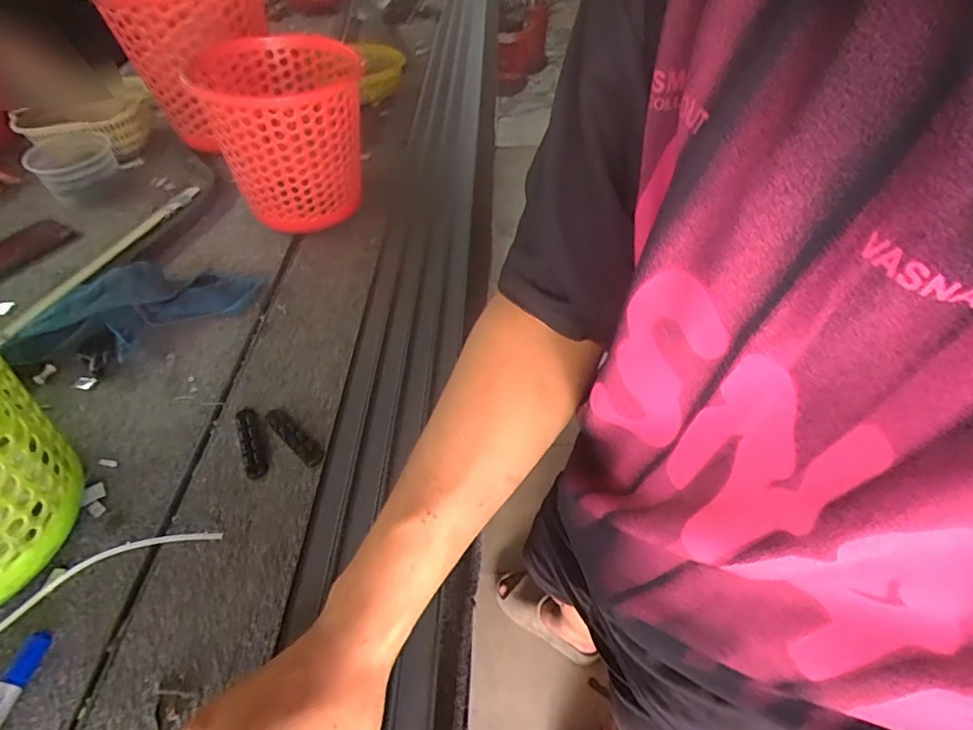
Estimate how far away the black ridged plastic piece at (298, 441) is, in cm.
50.4
